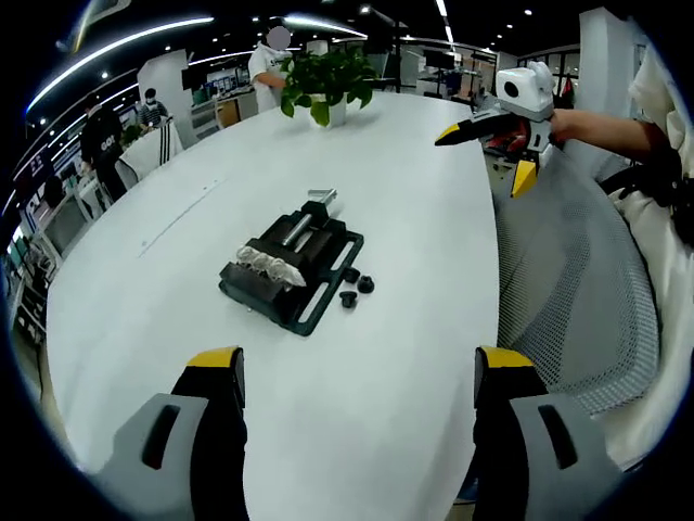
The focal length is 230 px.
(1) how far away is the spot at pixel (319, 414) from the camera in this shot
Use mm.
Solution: 158 mm.
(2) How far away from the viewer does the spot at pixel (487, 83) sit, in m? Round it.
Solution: Maybe 3.25 m.
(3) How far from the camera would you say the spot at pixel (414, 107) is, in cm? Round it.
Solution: The depth is 104 cm.
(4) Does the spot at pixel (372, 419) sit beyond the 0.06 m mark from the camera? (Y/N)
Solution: Y
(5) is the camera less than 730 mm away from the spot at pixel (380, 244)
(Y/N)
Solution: Y
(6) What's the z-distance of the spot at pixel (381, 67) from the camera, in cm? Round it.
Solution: 147 cm or so.
